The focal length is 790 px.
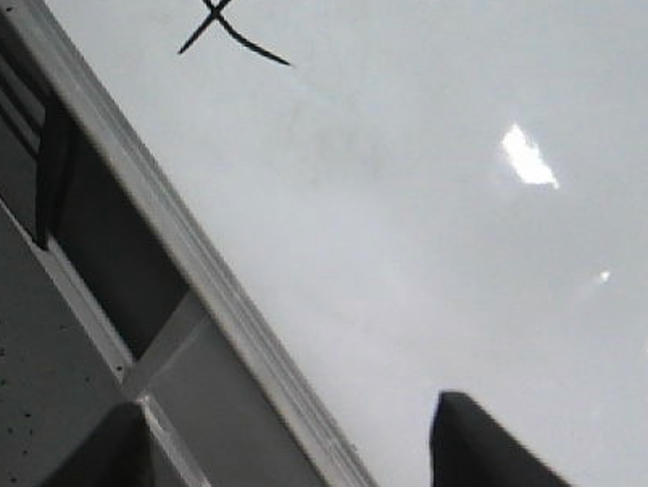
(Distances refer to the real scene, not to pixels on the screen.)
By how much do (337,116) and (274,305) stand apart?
0.083 m

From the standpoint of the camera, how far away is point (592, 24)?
27.1cm

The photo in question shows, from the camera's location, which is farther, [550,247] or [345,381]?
[345,381]

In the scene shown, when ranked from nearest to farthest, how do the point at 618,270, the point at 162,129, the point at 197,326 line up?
the point at 618,270, the point at 162,129, the point at 197,326

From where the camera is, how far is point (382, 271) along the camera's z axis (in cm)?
31.4

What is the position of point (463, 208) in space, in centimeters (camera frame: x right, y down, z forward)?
(5.2, -1.3, 29.8)

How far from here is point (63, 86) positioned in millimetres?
348

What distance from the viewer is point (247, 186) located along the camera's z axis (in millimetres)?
329

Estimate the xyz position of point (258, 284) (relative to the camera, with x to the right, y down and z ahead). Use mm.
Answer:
(-28, 17, 334)

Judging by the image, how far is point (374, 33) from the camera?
11.84 inches

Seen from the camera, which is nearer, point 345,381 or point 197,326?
point 345,381

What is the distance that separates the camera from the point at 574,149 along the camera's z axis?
11.01 inches

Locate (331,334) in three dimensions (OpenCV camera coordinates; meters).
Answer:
(0.003, 0.038, 0.326)

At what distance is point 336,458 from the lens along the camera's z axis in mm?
331

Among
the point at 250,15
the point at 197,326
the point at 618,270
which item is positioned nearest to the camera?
the point at 618,270

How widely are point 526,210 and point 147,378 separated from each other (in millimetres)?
423

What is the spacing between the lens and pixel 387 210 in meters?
0.309

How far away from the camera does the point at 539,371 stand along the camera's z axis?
0.297 meters

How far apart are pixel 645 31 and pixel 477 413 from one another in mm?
204

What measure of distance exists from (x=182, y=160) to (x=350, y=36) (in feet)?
0.295

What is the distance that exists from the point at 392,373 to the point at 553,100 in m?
0.121

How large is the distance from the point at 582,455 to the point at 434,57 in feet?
0.513

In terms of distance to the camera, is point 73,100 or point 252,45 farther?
point 73,100
